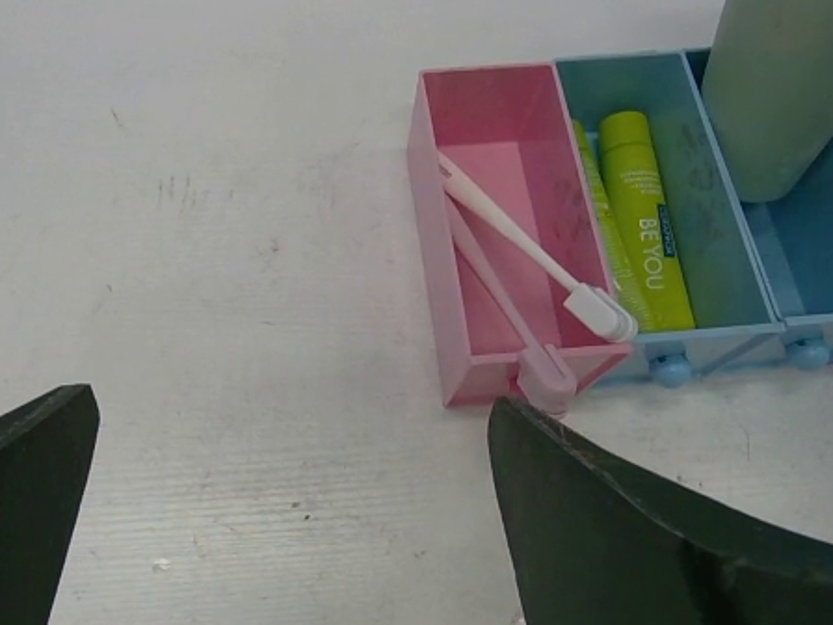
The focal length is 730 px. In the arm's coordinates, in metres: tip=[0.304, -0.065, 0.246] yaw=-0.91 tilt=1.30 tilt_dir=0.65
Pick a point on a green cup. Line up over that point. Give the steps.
Green cup: at (815, 19)
Where the gripper would land: (281, 547)
Error right in the picture: about 0.225 m
Error up in the picture: about 0.208 m
Picture right, in the arm's axes = (cos(yaw), sin(yaw)) = (cos(-0.91), sin(-0.91)) = (0.614, -0.790)
Picture up, in the arm's axes = (-sin(yaw), cos(yaw)) = (0.790, 0.614)
Move = error right * picture right + error up * picture up = 0.225 * (0.614, -0.790) + 0.208 * (0.790, 0.614) = (0.302, -0.050) m
New position = tip + move = (0.304, -0.065) + (0.302, -0.050) = (0.606, -0.115) m
Distance to move = sqrt(0.302^2 + (-0.050)^2) = 0.306 m
Lined up before moving (within 0.02 m)? 0.306 >= 0.02, so no
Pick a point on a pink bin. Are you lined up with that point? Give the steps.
Pink bin: at (497, 119)
Where the gripper would land: (281, 547)
Error right in the picture: about 0.117 m
Error up in the picture: about 0.238 m
Picture right, in the arm's axes = (cos(yaw), sin(yaw)) = (cos(-0.91), sin(-0.91)) = (0.614, -0.790)
Picture up, in the arm's axes = (-sin(yaw), cos(yaw)) = (0.790, 0.614)
Move = error right * picture right + error up * picture up = 0.117 * (0.614, -0.790) + 0.238 * (0.790, 0.614) = (0.260, 0.054) m
New position = tip + move = (0.304, -0.065) + (0.260, 0.054) = (0.564, -0.011) m
Distance to move = sqrt(0.260^2 + 0.054^2) = 0.266 m
Lined up (within 0.02 m)? 0.266 >= 0.02, so no
